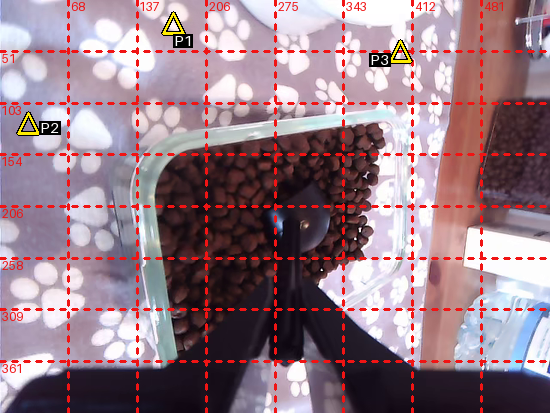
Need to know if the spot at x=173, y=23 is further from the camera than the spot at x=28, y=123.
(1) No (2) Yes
2
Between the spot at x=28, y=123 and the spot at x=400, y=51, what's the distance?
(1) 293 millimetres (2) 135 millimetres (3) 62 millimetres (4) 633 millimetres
1
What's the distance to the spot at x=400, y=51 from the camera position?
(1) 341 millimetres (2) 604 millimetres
1
